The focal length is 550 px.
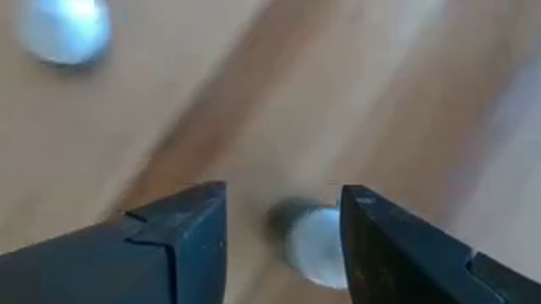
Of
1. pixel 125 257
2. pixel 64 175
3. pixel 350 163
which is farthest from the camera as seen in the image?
pixel 350 163

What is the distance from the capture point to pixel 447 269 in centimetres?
7.2

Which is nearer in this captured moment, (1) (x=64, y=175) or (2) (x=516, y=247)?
(1) (x=64, y=175)

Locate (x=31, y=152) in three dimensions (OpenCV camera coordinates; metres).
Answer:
(-0.063, 0.000, 0.141)

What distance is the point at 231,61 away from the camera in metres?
0.15

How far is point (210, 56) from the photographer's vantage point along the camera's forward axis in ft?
0.50

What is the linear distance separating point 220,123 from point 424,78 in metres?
0.07

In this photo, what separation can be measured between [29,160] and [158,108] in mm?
37

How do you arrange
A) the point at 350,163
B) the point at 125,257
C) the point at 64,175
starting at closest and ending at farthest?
the point at 125,257
the point at 64,175
the point at 350,163

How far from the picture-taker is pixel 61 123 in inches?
5.62

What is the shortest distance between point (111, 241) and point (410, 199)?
0.382 feet

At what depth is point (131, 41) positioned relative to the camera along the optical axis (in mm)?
147

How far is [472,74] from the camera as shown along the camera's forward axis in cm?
17.5

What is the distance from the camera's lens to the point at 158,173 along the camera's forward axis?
15.0 cm

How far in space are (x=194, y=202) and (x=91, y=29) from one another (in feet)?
0.15

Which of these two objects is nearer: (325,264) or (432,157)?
(325,264)

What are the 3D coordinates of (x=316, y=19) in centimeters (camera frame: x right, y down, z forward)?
(1.4, -3.9, 16.1)

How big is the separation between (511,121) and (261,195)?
0.09 meters

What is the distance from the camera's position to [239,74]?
155 millimetres

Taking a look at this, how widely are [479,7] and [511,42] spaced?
1.6cm

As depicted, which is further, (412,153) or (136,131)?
(412,153)

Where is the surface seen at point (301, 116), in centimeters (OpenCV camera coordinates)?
(0.9, -1.0, 16.0)

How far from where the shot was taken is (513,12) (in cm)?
17.8
